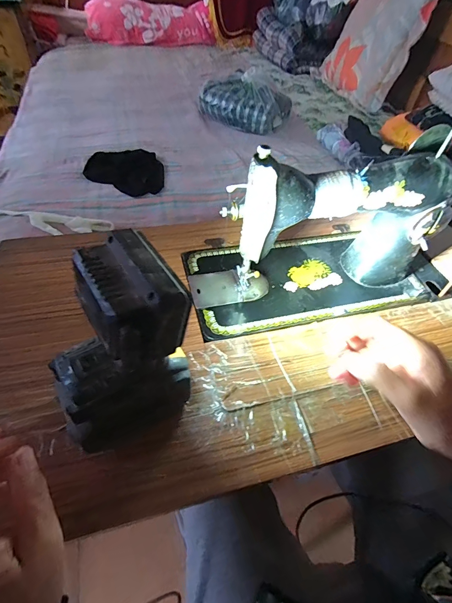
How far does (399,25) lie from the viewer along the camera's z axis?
1.211 metres

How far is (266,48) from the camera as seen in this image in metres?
1.767

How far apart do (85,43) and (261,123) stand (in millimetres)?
1304

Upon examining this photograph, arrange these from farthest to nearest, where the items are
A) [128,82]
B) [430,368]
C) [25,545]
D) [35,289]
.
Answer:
[128,82], [35,289], [430,368], [25,545]

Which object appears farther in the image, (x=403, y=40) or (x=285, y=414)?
(x=403, y=40)

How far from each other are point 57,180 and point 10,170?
0.670 ft

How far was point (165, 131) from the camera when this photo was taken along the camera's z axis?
3.550 ft

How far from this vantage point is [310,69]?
1.636m

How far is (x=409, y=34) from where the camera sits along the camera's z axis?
1210 millimetres

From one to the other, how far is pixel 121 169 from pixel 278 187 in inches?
26.66

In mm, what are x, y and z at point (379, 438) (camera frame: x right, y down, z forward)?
(168, 150, 354)

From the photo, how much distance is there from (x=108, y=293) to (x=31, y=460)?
0.451 feet

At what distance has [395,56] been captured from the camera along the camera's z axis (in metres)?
1.250

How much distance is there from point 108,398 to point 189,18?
2261 mm

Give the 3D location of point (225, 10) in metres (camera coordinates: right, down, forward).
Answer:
(-0.001, -1.653, 1.830)

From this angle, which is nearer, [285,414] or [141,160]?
[285,414]

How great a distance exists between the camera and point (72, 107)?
124.0cm

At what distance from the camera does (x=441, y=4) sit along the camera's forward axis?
1.154m

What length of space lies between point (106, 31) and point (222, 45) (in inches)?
24.91

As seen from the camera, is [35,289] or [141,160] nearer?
[35,289]

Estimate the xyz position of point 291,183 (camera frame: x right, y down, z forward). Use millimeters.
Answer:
(72, -129, 352)

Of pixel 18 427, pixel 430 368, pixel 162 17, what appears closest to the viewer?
pixel 430 368

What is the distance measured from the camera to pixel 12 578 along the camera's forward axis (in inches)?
7.76
